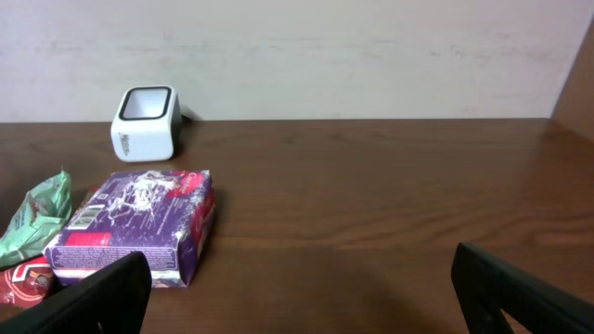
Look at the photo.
Of the point at x=364, y=134 and the point at x=83, y=302, the one nearer the lens is the point at x=83, y=302.
Of the point at x=44, y=177 and the point at x=442, y=113, the one nearer the lens is the point at x=44, y=177.
Of the point at x=160, y=92 and the point at x=284, y=204, the one nearer the lens is the point at x=284, y=204.
